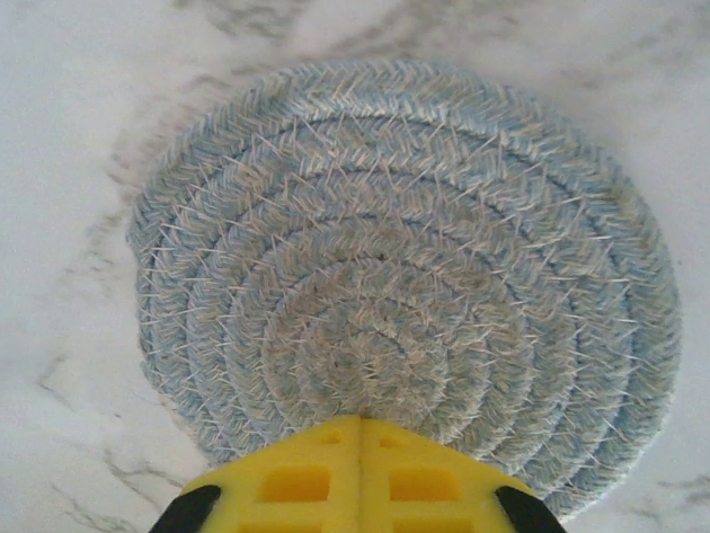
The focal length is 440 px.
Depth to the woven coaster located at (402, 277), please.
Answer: 8.2 cm
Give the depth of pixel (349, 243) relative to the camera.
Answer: 8.2 cm
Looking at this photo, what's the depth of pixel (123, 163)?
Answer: 8.6 cm
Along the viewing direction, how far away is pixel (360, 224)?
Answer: 8.0 cm
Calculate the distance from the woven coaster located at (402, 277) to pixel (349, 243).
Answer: 1.2 cm
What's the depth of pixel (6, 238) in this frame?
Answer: 9.7 cm
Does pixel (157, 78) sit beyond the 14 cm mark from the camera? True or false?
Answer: False
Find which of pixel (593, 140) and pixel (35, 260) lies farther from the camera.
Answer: Pixel (35, 260)
